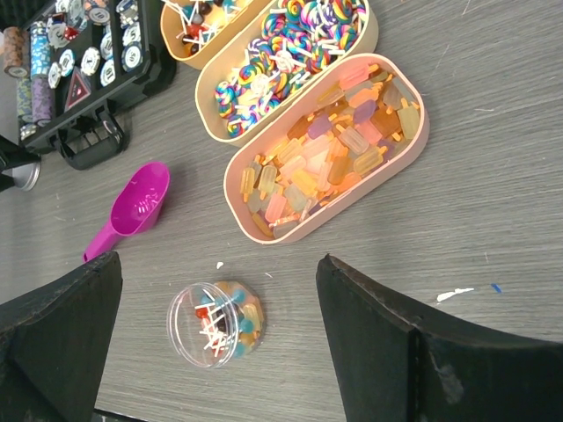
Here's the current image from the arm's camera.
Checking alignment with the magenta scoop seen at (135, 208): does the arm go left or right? To grasp the magenta scoop seen at (135, 208), the jaws have to slide left.
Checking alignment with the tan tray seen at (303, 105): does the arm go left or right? To grasp the tan tray seen at (303, 105), the jaws have to slide right.
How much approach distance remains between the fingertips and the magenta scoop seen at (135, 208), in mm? Only counting the approach direction, the magenta scoop seen at (135, 208) is forward of the fingertip plane by 245 millimeters.
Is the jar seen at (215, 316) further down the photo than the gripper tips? Yes.
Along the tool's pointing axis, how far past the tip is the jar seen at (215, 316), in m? Ignoring sideways offset, the jar seen at (215, 316) is ahead of the fingertips along the gripper's axis by 0.095 meters.
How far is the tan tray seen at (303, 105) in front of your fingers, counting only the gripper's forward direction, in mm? Moving straight along its axis, the tool tip reaches the level of the tan tray seen at (303, 105) after 226 millimeters.
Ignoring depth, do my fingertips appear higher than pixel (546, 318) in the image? Yes.
